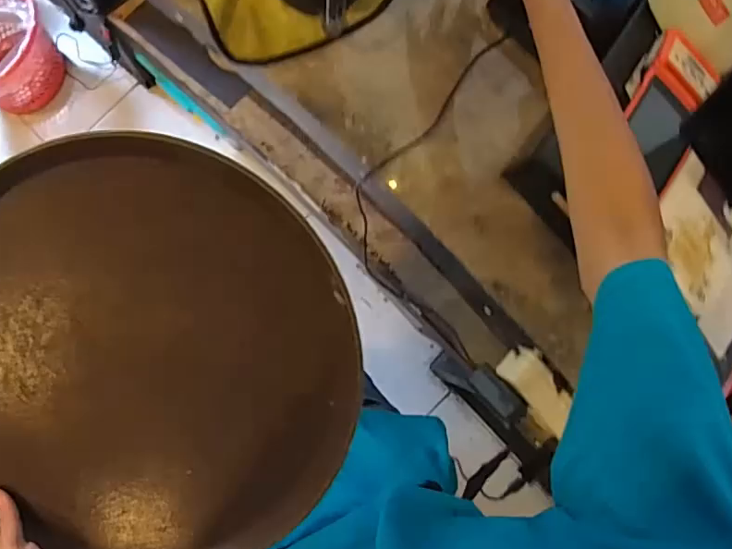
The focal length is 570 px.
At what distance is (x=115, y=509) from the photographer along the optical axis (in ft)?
1.251

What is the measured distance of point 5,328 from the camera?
0.355m

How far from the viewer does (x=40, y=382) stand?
1.201ft

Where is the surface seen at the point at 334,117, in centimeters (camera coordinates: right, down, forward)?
(-2.8, -15.9, 56.6)

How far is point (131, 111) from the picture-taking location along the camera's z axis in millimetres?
1377

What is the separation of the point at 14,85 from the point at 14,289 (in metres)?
1.104

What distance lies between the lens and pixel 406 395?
4.720 ft

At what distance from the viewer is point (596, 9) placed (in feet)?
1.760

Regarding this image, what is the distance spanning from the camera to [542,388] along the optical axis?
59.5 cm

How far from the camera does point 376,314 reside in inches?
61.41

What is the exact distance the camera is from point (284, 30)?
55.6 centimetres

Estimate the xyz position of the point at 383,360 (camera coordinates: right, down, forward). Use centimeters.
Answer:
(5.0, 22.2, 147.1)

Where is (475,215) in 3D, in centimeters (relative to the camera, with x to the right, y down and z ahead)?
(11.7, -5.9, 59.0)
